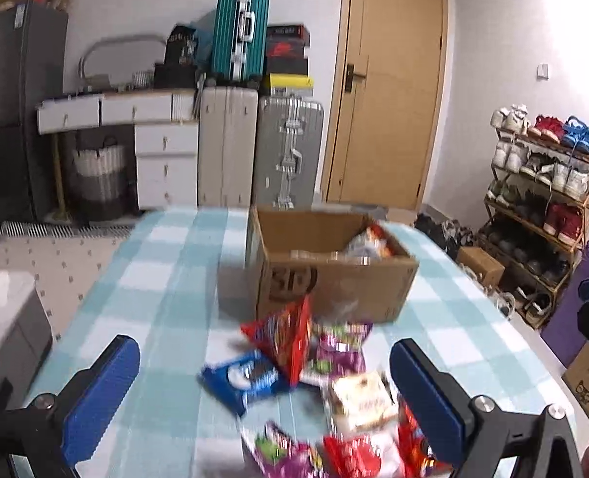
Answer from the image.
depth to the spot at 485,89 ... 203 cm.
distance camera to the spot at 390,161 ... 269 cm.
distance from camera to the spot at 482,173 ... 218 cm.
deeper object, the spot at 433,32 vs the spot at 145,264 ... The spot at 433,32.
the spot at 146,179 range from camera ... 178 cm.
the spot at 290,181 depth ... 195 cm.
